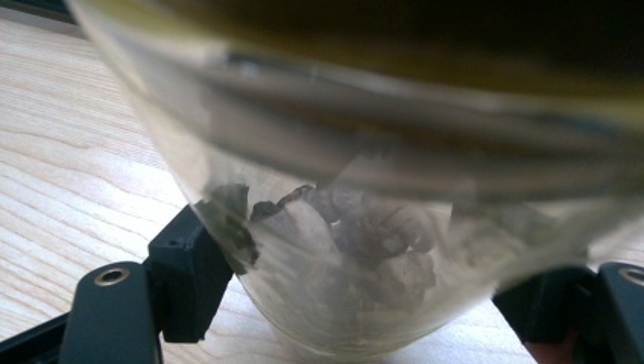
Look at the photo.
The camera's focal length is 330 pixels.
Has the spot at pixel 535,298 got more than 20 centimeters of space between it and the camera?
no
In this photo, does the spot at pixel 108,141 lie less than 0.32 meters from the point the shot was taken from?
yes
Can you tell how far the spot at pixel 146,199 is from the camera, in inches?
The spot at pixel 146,199 sits about 7.0 inches away.
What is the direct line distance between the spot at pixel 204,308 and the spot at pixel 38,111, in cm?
Looks like 22.1 centimeters.
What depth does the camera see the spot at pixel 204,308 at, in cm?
The depth is 7.5 centimeters.
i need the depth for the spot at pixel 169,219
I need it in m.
Roughly 0.172 meters.
